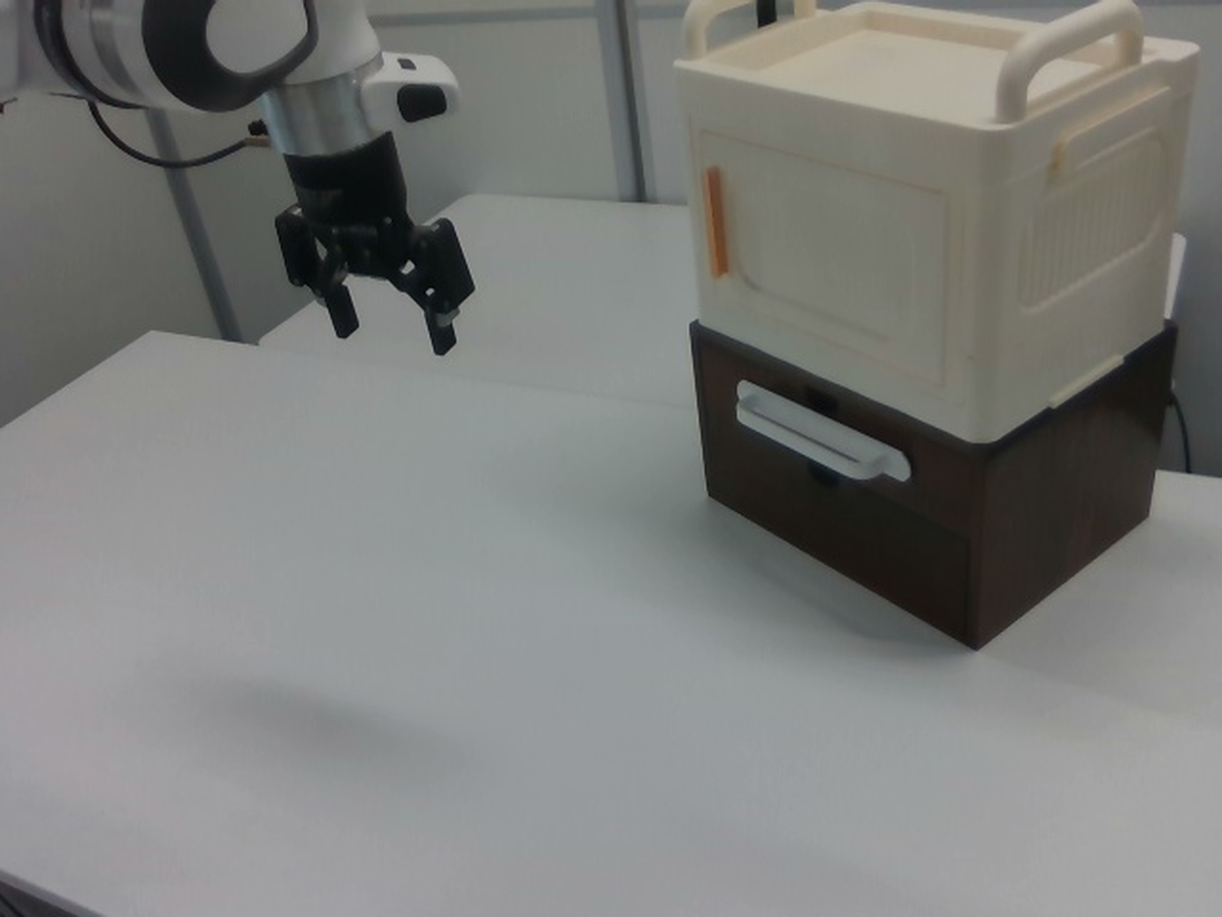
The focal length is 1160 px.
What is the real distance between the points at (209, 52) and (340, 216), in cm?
16.7
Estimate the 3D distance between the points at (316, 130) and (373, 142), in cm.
5.5
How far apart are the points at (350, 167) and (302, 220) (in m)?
0.10
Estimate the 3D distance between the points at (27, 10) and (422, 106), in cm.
23.6
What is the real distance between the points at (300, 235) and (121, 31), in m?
0.24
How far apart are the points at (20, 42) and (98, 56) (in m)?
0.06
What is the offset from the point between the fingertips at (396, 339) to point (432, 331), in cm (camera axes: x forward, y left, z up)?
-4.0, -3.4, 0.2
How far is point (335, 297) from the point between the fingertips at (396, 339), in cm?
5.6
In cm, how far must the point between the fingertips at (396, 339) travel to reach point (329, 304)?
5.6
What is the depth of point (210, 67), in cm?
64.4
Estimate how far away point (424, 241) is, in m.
0.80
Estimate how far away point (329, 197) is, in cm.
78.3
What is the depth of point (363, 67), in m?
0.74
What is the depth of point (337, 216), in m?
0.79
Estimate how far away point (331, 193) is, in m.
0.78
